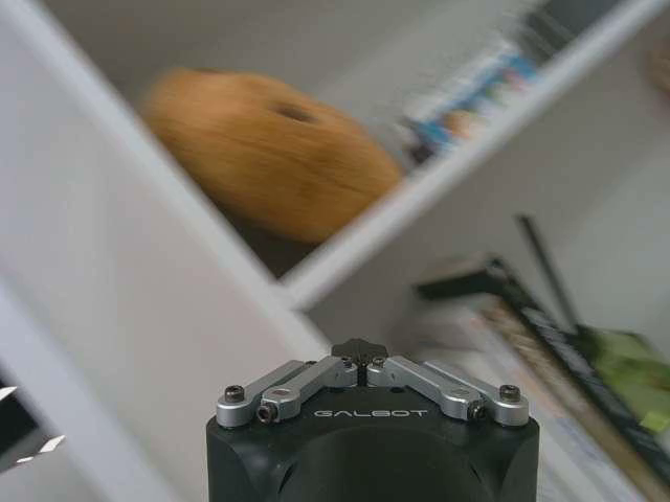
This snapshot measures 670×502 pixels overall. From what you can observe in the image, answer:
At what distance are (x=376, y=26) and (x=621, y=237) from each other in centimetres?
46.8

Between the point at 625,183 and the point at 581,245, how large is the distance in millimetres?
132

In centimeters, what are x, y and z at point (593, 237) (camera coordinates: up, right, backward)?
(2.8, 37.1, -59.4)

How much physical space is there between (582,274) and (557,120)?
228mm

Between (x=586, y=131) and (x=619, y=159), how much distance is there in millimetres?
70

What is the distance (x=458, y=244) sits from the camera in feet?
1.82

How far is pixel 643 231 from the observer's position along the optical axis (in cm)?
61.4

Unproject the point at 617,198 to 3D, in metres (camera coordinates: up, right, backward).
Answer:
(0.089, 0.420, -0.614)

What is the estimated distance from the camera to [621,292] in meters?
0.59

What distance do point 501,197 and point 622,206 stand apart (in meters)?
0.20

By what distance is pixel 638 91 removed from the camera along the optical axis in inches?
25.19

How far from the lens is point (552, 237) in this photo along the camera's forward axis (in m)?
0.58

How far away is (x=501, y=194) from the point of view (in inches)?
22.48

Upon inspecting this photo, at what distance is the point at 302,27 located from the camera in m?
0.55

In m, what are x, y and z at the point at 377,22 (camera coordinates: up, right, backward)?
(0.327, 0.056, -0.568)

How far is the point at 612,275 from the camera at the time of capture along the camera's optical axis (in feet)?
1.94

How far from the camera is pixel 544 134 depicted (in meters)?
0.59

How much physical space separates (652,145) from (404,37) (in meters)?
0.42
